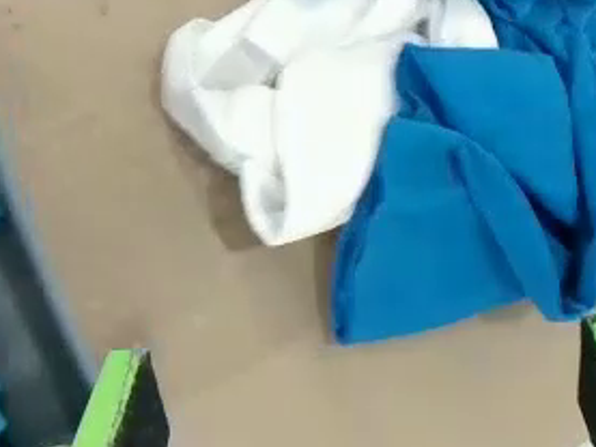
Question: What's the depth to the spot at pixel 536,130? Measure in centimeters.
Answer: roughly 44.4 cm

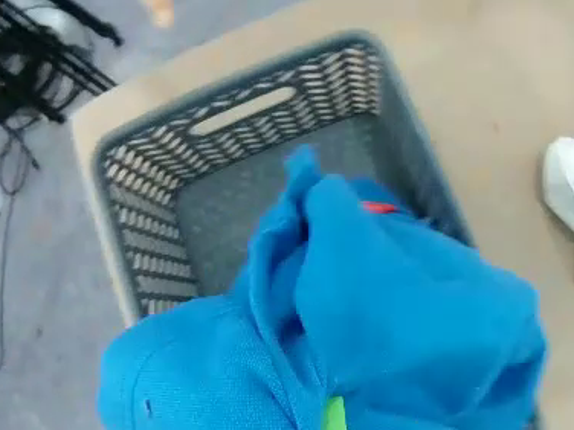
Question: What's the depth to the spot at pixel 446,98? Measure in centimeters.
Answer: roughly 46.8 cm

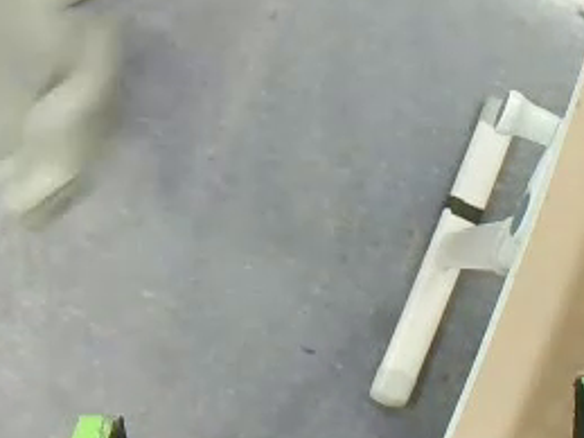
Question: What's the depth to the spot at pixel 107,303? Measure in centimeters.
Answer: roughly 129.0 cm

